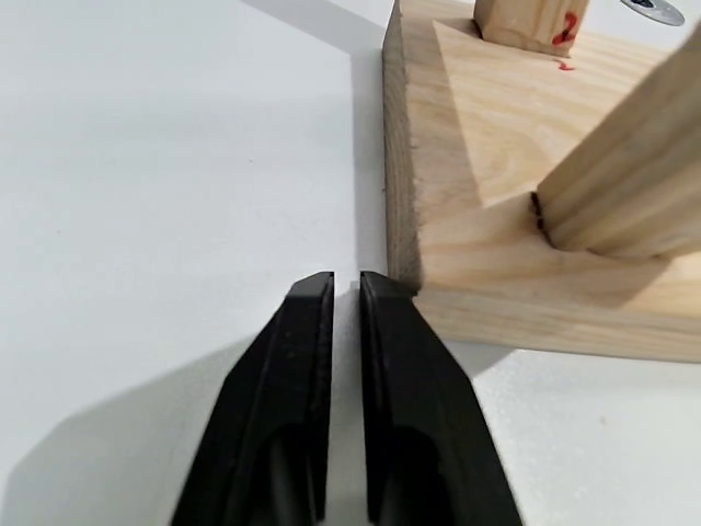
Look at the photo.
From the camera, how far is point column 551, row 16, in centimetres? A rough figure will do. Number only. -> 15
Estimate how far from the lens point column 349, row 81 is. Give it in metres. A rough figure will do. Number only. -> 0.17
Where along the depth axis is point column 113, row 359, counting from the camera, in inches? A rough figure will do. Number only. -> 4
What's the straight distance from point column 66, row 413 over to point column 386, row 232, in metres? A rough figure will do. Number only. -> 0.11
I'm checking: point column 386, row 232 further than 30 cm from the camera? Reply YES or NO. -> NO
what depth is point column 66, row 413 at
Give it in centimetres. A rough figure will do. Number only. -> 9
